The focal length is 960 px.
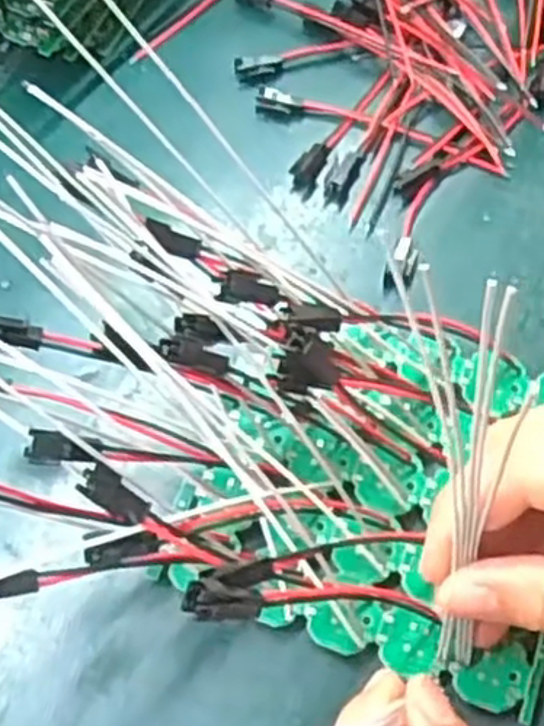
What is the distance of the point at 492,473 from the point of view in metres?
0.237

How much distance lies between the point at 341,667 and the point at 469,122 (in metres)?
0.204

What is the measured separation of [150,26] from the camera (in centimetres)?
39.8

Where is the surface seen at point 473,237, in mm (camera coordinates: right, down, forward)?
(74, -46, 346)

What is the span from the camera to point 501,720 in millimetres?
277

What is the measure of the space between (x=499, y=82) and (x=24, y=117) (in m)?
0.188

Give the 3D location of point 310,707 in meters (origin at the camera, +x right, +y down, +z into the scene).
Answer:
(0.012, 0.100, 0.285)

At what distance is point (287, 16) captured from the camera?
0.392 metres

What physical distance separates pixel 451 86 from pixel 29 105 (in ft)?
0.547

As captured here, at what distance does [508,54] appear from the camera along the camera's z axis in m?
0.370

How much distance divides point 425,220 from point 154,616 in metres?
0.167

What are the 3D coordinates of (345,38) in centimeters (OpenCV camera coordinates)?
(3.0, -13.1, 37.8)

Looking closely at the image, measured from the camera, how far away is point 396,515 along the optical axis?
0.983ft

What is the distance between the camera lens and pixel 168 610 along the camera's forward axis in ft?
0.978

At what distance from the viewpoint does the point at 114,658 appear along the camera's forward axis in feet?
0.963

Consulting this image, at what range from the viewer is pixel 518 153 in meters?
0.360
